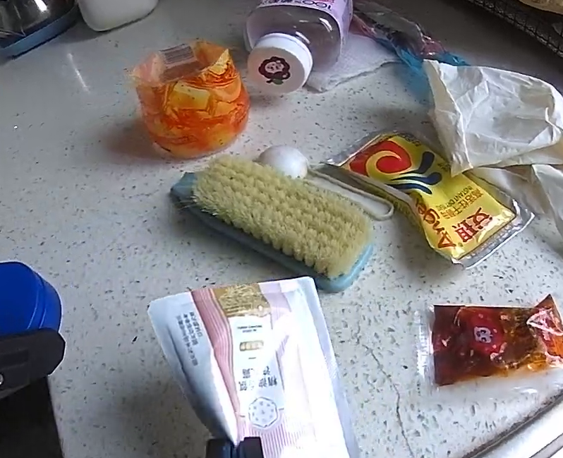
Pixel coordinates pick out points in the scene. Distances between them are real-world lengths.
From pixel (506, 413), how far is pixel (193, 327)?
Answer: About 13.7 cm.
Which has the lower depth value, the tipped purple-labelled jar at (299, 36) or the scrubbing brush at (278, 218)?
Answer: The scrubbing brush is closest.
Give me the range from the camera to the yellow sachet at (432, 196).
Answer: Around 21.5 cm.
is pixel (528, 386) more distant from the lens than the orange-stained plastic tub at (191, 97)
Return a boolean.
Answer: false
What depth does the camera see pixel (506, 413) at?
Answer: 15.5 cm or so.
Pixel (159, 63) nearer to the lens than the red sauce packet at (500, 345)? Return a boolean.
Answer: false
